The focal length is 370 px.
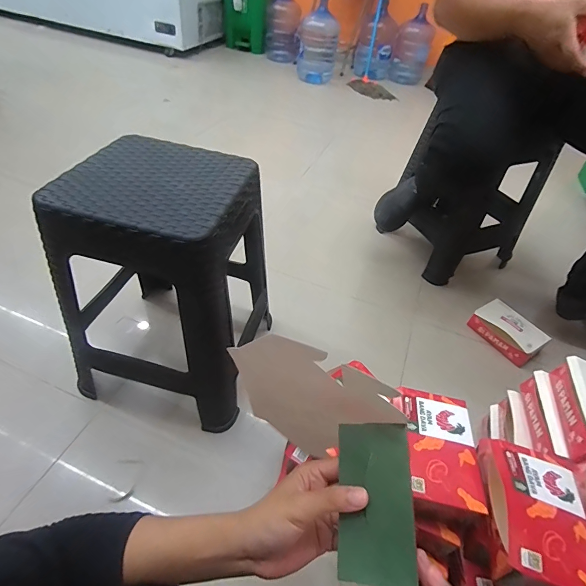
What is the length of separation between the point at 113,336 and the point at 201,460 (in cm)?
43.1

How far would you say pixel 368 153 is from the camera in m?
1.871

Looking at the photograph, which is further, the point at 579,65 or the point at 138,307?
the point at 138,307

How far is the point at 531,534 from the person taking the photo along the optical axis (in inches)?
17.94

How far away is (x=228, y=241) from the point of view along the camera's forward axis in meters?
0.570

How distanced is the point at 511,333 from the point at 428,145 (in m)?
0.579

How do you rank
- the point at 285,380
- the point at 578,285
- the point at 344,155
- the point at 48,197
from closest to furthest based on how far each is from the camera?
the point at 285,380 < the point at 48,197 < the point at 578,285 < the point at 344,155

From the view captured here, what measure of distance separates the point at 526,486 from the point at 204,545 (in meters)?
0.440

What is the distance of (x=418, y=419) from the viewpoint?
56.1 centimetres

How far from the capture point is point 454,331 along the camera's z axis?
1.098 metres

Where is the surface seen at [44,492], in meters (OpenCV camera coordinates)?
(-0.458, 0.367, 0.676)

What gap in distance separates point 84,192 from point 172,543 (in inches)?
19.17

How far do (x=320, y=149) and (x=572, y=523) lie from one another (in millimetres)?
1661

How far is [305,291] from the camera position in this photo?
1.207m

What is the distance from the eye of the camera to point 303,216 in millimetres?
1251

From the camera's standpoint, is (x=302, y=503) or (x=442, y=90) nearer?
(x=302, y=503)

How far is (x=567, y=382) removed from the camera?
66.3cm

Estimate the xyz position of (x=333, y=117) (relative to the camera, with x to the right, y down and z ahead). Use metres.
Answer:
(0.243, -1.046, 2.193)

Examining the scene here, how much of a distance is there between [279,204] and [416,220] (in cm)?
45.5

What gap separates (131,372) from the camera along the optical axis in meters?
0.729

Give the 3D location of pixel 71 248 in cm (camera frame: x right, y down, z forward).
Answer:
(-33.9, -6.9, 56.2)

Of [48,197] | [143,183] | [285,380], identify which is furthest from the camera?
[143,183]

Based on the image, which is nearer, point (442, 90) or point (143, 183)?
point (143, 183)
